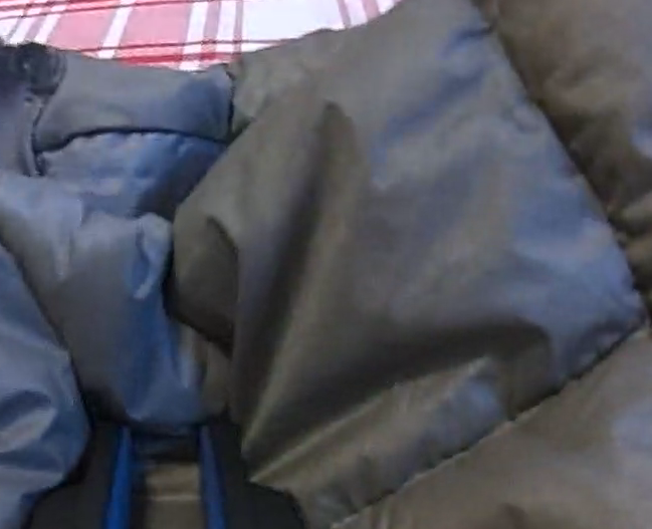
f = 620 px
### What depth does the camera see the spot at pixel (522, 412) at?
about 9.1 cm

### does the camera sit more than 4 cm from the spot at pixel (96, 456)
yes

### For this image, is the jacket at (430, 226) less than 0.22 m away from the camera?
yes

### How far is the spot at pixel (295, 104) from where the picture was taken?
about 10.7 cm

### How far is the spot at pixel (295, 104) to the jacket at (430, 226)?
about 3.4 cm

